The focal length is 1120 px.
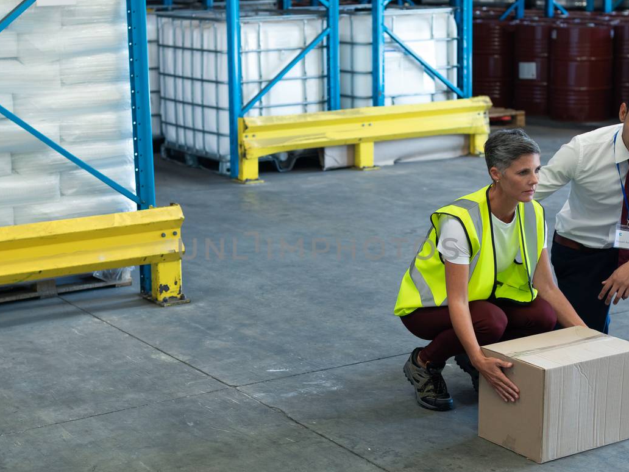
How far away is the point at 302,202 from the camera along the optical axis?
978 cm

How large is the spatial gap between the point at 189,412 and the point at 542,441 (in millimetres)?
1591

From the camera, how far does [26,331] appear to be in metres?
6.26

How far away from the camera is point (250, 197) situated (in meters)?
10.0

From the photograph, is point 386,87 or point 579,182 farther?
point 386,87

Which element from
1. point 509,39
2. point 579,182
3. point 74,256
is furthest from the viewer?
point 509,39

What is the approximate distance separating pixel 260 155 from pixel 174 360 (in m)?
5.15

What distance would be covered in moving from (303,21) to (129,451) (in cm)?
702

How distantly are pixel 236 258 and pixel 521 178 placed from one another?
3.67m

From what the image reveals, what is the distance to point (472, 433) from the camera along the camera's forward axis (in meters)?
4.78

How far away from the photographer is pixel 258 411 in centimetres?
504

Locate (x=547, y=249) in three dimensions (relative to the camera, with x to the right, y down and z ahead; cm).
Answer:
(103, 6, 496)

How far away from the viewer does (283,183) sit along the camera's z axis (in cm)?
1072

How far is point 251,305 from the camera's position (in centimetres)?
674

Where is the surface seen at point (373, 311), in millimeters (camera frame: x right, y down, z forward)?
(347, 444, 6597)

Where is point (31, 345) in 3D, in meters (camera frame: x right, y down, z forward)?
(-1.52, 0.59, 6.02)

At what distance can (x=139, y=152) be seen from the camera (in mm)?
6792

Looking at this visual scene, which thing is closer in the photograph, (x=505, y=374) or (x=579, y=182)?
(x=505, y=374)

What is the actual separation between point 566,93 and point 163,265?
9286mm

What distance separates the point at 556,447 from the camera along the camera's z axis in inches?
176

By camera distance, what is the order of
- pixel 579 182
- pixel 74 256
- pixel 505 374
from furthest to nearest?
pixel 74 256, pixel 579 182, pixel 505 374

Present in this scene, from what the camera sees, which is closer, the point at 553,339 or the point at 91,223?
the point at 553,339

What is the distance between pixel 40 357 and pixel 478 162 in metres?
6.83
